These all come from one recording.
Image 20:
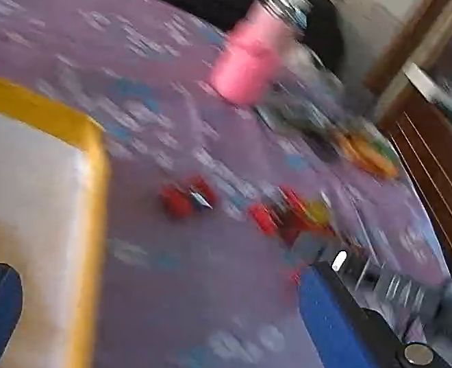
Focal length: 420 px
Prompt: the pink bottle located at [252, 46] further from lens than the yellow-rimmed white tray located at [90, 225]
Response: yes

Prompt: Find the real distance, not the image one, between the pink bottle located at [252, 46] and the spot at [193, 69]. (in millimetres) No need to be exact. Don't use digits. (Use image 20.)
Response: one hundred thirteen millimetres

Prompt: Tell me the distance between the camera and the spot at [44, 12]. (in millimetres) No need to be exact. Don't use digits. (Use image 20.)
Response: five hundred nine millimetres

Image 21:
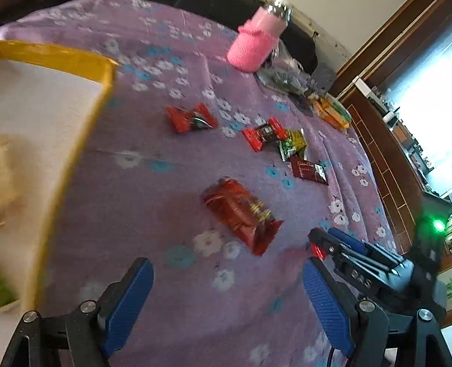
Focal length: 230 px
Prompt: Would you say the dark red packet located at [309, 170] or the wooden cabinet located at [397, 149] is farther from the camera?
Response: the wooden cabinet

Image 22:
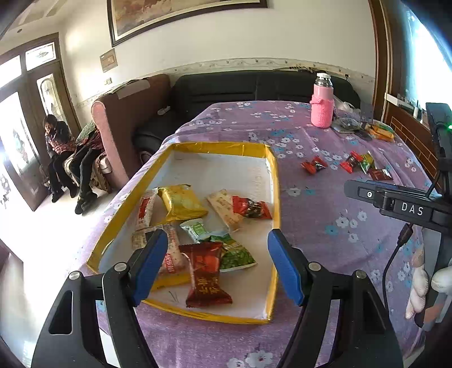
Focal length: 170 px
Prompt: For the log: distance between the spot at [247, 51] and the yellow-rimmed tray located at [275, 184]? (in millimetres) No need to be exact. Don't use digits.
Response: one thousand seven hundred twenty-six millimetres

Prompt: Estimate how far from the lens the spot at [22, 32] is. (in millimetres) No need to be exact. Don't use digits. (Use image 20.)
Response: four hundred forty-one millimetres

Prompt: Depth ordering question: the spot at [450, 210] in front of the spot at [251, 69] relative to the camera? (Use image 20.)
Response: no

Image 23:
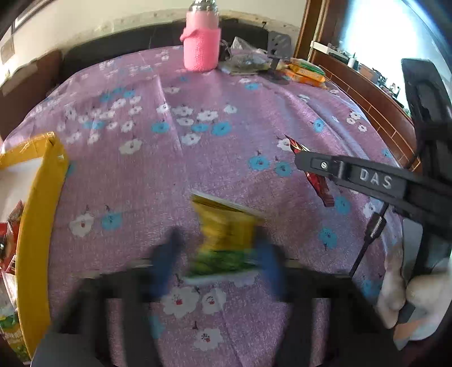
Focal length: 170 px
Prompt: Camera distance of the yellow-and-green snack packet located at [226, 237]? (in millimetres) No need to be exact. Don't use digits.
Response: one hundred eight millimetres

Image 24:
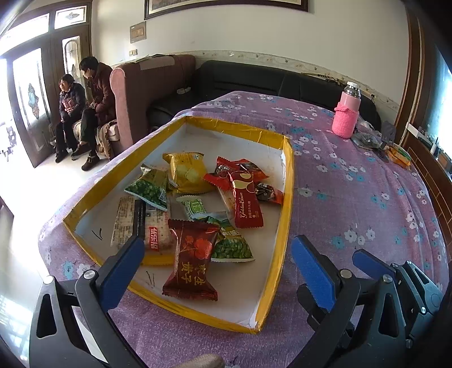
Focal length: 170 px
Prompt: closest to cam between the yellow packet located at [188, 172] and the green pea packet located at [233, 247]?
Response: the green pea packet

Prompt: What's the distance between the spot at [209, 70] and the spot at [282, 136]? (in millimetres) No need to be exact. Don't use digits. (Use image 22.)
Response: one thousand five hundred sixty-five millimetres

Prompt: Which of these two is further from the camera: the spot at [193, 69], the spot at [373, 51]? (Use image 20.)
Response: the spot at [373, 51]

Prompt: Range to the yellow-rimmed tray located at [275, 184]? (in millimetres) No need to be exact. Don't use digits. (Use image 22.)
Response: two hundred sixty-two millimetres

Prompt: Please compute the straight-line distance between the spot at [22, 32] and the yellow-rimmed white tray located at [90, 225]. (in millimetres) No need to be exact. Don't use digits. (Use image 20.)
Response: three hundred four millimetres

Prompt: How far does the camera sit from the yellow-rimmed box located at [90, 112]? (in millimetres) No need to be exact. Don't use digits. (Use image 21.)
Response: one hundred forty-seven millimetres

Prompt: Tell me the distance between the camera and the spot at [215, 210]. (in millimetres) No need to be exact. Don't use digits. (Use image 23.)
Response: one hundred twelve millimetres

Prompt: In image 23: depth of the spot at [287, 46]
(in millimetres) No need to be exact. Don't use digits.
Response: two hundred eighty-three millimetres

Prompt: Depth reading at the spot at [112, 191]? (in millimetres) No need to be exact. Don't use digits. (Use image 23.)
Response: one hundred thirty-nine millimetres

